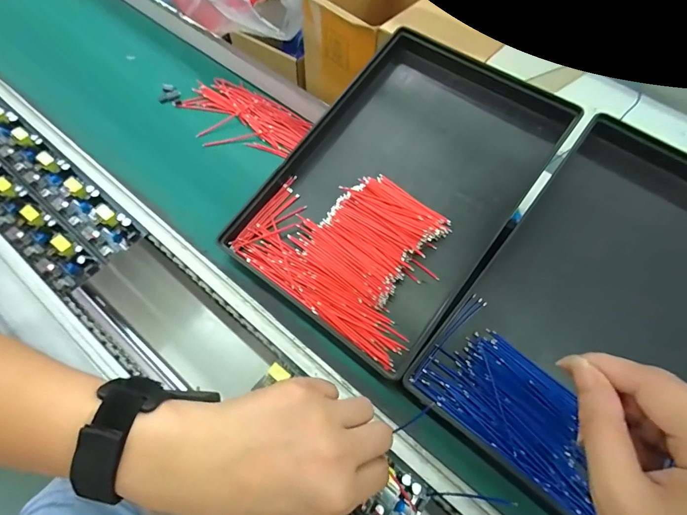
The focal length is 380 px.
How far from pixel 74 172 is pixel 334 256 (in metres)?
0.293

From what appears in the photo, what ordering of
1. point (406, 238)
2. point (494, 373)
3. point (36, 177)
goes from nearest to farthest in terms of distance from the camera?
1. point (494, 373)
2. point (406, 238)
3. point (36, 177)

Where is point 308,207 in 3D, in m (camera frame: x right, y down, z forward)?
(-0.033, -0.047, 0.360)

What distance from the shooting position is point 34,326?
31.8cm

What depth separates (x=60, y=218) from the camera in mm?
373

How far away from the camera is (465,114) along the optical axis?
37.9 cm

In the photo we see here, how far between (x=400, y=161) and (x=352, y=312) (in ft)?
0.523

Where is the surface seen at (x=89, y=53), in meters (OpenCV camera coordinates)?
(-0.472, -0.379, 0.707)

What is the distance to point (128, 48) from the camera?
28.51 inches

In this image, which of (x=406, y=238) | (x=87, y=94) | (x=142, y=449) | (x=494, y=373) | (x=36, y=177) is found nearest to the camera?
(x=142, y=449)

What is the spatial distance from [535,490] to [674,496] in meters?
0.127

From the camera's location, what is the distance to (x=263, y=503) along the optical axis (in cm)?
20.2

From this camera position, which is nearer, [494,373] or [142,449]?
[142,449]

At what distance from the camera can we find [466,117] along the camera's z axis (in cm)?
37.8

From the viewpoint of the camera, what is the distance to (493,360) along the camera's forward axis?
29.5 centimetres

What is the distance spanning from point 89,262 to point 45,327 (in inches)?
2.58

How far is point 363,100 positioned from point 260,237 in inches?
6.94

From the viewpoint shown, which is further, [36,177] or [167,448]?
[36,177]

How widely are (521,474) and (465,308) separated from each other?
0.401 feet

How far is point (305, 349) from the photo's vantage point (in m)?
0.318

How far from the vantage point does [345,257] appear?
32.5 centimetres

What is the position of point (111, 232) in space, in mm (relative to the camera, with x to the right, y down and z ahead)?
(-230, -25, 378)

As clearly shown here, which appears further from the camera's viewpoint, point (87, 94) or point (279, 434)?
point (87, 94)
